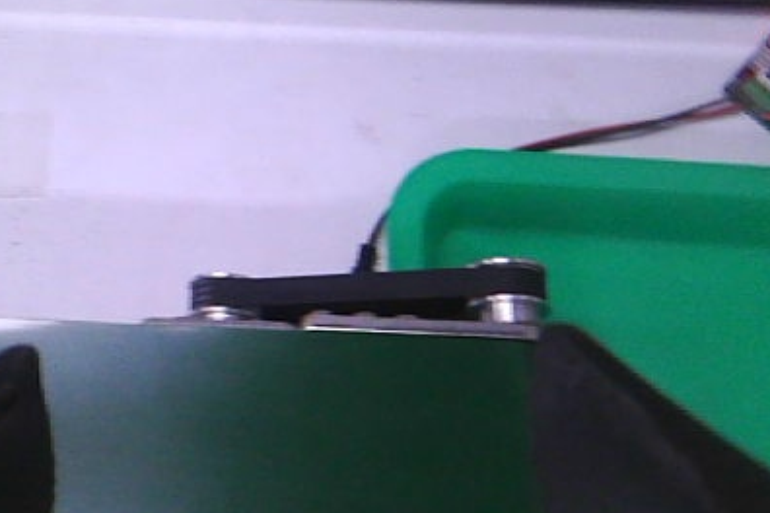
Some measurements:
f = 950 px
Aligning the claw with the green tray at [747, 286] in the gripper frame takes 178 mm to the right and 109 mm down.
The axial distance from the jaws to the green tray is 228 mm.
